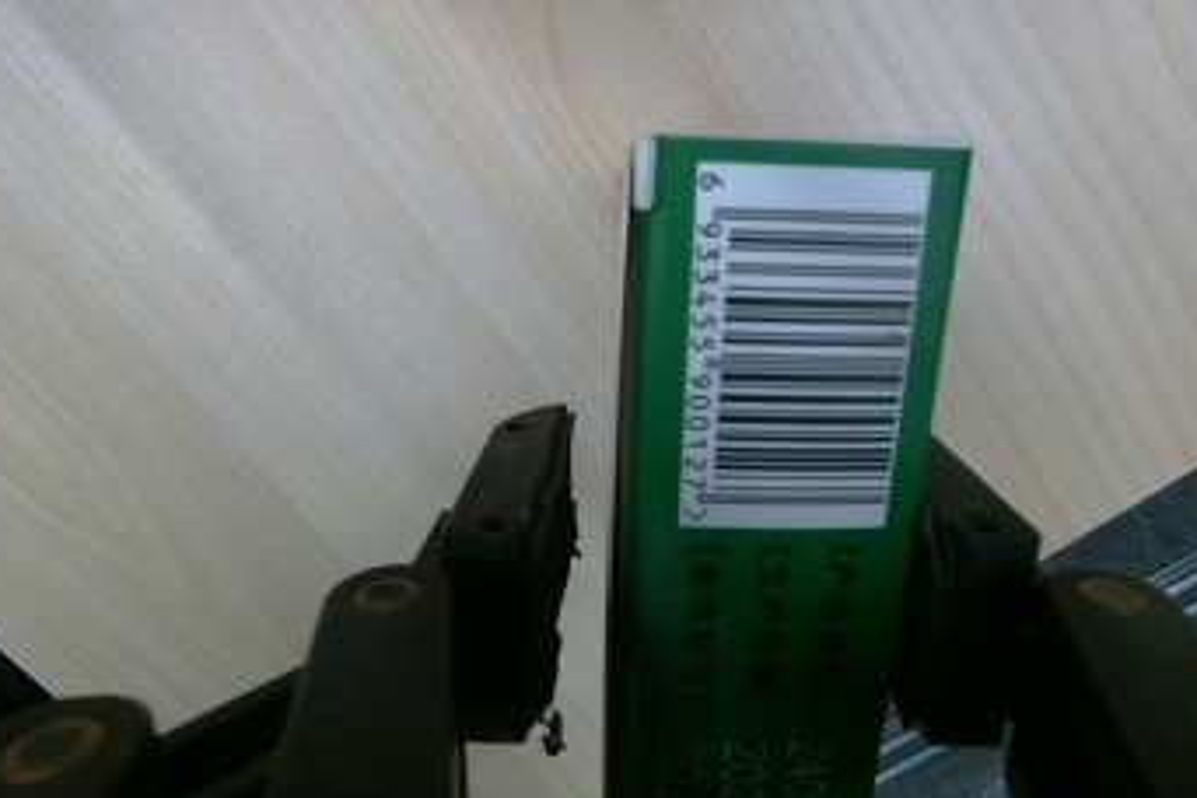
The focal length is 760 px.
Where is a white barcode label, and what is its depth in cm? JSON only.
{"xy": [810, 232], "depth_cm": 6.7}
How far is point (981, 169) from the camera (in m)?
0.20
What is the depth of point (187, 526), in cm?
22.4
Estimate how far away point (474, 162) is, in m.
0.19
